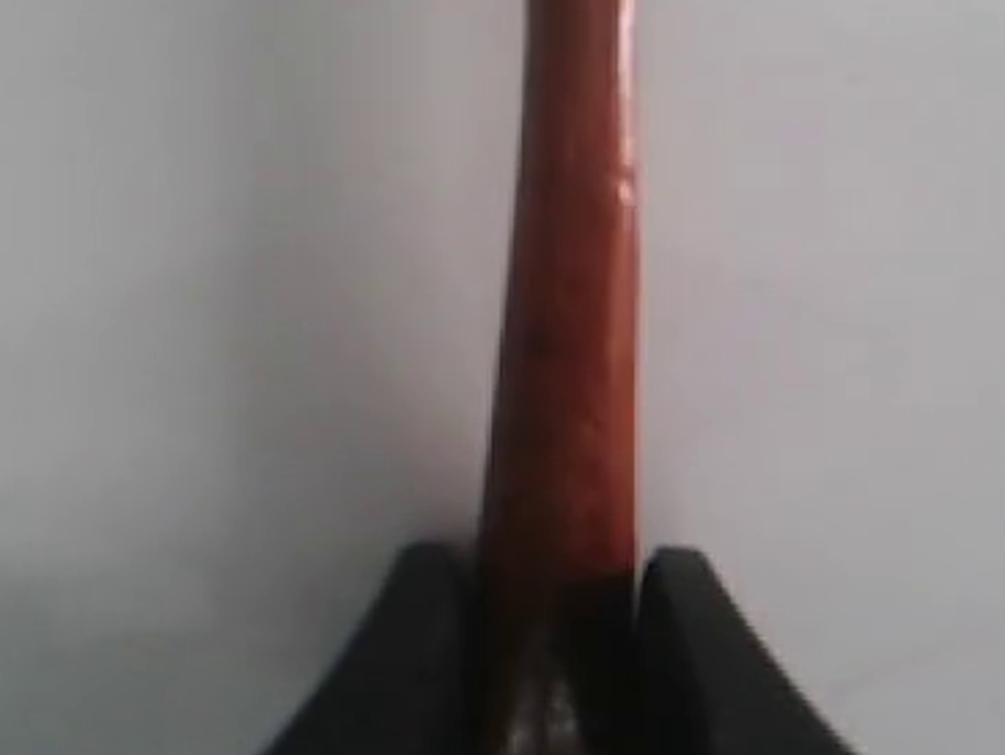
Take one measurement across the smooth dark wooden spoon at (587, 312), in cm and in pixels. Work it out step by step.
Actual span ≈ 1.0 cm
Edge pixels: (506, 309), (635, 314)
Span in the image = √((635 - 506)² + (314 - 309)²) = 129 px
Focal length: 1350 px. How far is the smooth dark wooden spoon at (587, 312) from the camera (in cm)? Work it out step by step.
Depth = focal length × actual span / span in the image = 1350 × 1.0 / 129 = 10.5 cm
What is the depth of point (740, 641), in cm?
10.2
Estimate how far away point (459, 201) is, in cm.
11.6
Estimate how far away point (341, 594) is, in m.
0.123
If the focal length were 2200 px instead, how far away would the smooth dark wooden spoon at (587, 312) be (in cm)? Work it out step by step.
Depth = focal length × actual span / span in the image = 2200 × 1.0 / 129 = 17.1 cm
